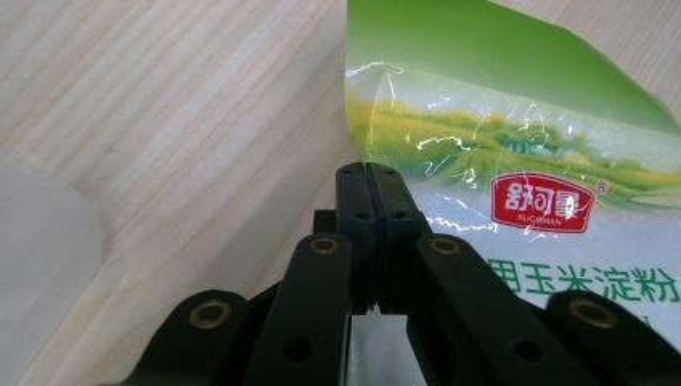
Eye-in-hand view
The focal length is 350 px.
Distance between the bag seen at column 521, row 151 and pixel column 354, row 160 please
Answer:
2.5 inches
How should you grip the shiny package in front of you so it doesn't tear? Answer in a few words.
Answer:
Gently, without sharp pulling.
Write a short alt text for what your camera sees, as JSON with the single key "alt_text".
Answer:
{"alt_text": "A black robotic gripper above a green and white plastic package with a red logo, lying on a light wood-grain surface."}
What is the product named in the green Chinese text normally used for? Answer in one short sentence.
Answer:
It is normally used in cooking, for example to thicken sauces and soups.
